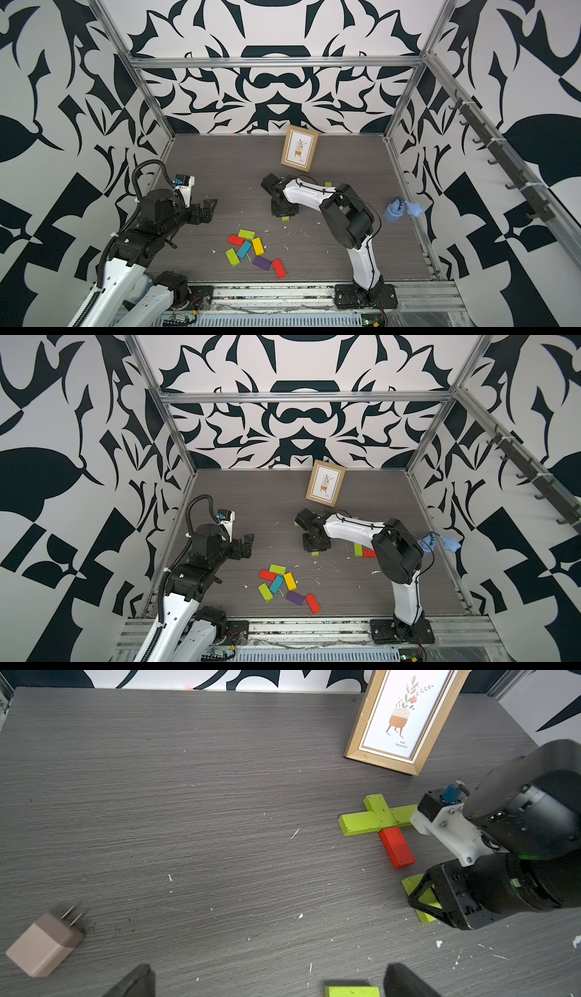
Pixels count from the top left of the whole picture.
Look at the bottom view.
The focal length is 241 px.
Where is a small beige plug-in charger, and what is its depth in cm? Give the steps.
Pixel: (43, 943)
Endpoints: (32, 924), (66, 957)
Size in the image = √((66 - 32)² + (957 - 924)²) = 47 px
True size ≈ 4.7 cm
Depth = focal length · true size / size in the image = 241 · 4.7 / 47 = 24.1 cm
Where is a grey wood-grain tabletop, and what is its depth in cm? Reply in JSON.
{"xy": [175, 804], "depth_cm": 36.6}
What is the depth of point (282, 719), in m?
0.490
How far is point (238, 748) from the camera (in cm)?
43.6
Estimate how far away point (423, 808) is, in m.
0.300
